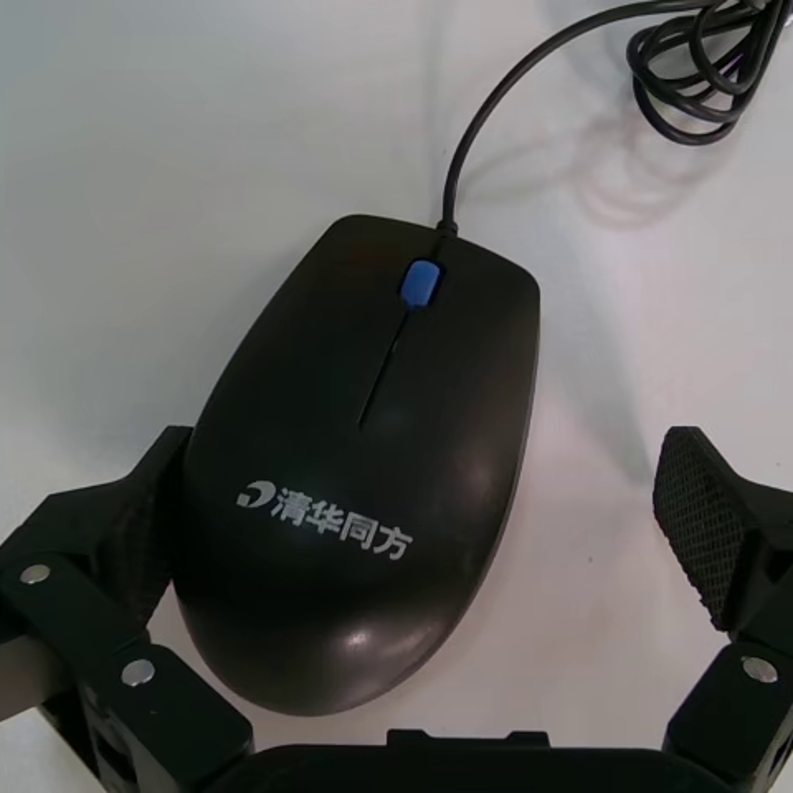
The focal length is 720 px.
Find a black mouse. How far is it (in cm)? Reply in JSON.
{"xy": [356, 453], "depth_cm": 12.0}
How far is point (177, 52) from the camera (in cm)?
19.7
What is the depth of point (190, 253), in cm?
17.3
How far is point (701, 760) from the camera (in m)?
0.068
